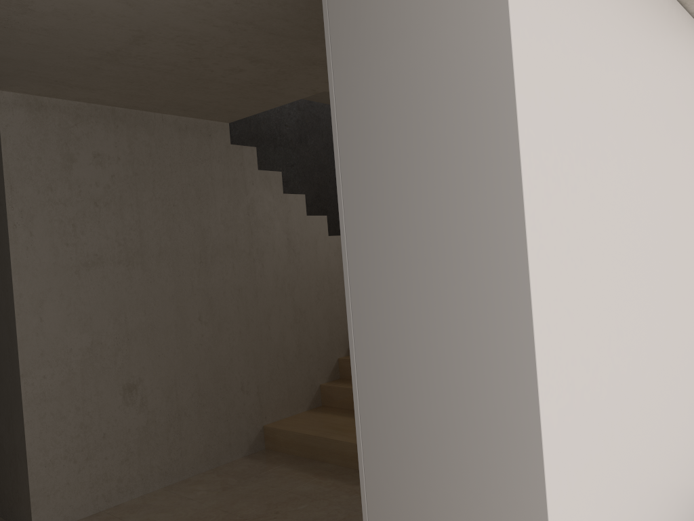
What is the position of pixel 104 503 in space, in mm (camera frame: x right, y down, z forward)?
(-1481, 1477, 3664)

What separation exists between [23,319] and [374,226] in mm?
2536

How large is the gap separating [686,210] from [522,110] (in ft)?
5.36

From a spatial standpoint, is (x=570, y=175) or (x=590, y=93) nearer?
(x=570, y=175)

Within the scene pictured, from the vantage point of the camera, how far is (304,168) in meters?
6.25

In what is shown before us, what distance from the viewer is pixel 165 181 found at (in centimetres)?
410

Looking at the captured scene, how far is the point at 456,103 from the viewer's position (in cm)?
155

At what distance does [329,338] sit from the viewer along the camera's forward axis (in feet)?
17.1

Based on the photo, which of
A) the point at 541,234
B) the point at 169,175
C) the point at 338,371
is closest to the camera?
the point at 541,234

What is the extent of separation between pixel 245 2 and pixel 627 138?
1584 millimetres

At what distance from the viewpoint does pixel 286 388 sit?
15.8ft

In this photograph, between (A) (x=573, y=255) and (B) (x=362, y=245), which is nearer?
(A) (x=573, y=255)

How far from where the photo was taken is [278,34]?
9.37 ft

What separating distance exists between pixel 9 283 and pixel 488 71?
3000 millimetres

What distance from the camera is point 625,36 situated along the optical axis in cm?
214

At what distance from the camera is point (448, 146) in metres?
1.58

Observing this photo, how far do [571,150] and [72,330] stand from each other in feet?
9.96

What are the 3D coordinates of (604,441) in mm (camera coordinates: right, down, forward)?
(754, 531, 1761)

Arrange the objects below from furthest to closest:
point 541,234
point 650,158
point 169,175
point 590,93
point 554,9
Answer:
1. point 169,175
2. point 650,158
3. point 590,93
4. point 554,9
5. point 541,234

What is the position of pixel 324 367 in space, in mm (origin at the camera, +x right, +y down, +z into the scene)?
(-189, 918, 5170)

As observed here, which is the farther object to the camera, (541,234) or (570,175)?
(570,175)

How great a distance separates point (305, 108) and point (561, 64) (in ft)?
16.0

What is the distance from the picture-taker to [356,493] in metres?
3.61
